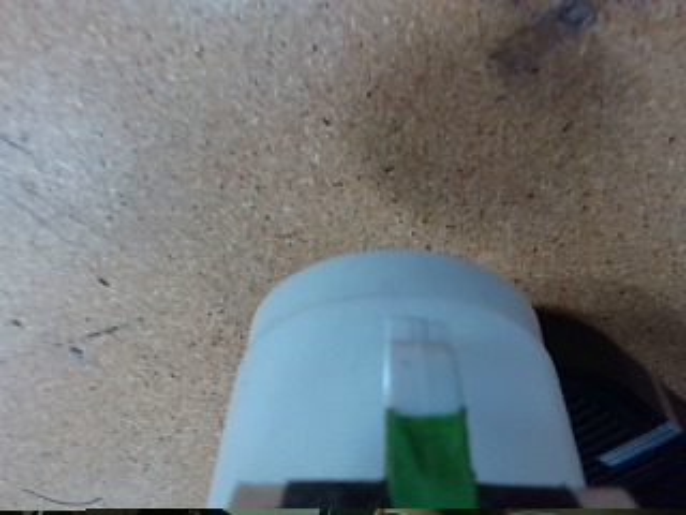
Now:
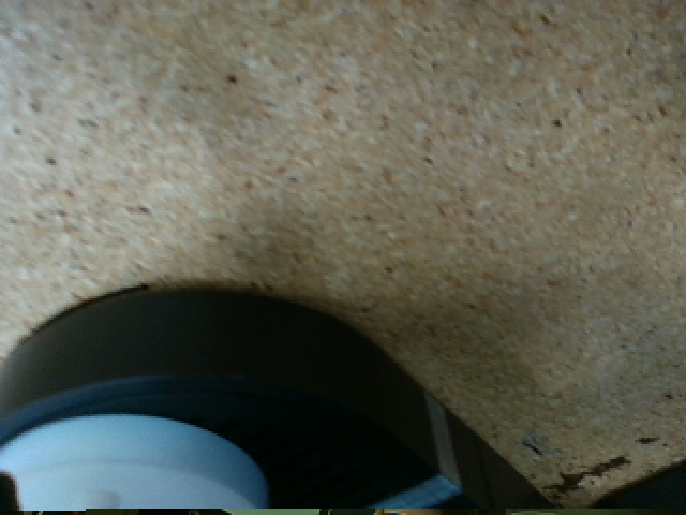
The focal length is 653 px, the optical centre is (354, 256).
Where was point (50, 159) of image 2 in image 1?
[428, 248]
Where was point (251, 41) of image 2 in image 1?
[544, 176]
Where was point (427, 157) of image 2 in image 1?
[646, 224]
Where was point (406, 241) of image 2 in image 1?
[632, 274]
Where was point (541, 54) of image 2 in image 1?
out of view
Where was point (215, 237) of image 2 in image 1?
[513, 281]
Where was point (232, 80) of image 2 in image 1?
[532, 196]
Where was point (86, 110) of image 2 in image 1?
[451, 221]
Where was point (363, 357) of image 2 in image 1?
[608, 349]
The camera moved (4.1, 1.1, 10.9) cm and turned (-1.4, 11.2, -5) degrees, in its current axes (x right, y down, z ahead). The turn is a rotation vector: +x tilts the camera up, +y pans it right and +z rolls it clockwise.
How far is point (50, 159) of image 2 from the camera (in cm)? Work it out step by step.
Match in image 1: (428, 248)
Lens distortion: small
Corrected for the turn = (428, 248) rotated by (1.4, -11.2, 5) degrees = (301, 233)
Disparity in x = 301 - 50 = 251 px
Pixels from centre = 301 - 354 = -53 px
Depth = (focal length * move right - pixels from centre * move ahead) / disparity = (653 * 4.1 - (-53) * 10.9) / 251 = (2677.3 - (-577.7)) / 251 = 3255 / 251 = 13.0 cm
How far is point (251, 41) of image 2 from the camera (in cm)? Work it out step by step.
Match in image 1: (544, 176)
Lens distortion: small
Corrected for the turn = (544, 176) rotated by (1.4, -11.2, 5) degrees = (419, 174)
Disparity in x = 419 - 251 = 168 px
Pixels from centre = 419 - 354 = 65 px
Depth = (focal length * move right - pixels from centre * move ahead) / disparity = (653 * 4.1 - 65 * 10.9) / 168 = (2677.3 - 708.5) / 168 = 1968.8 / 168 = 11.7 cm
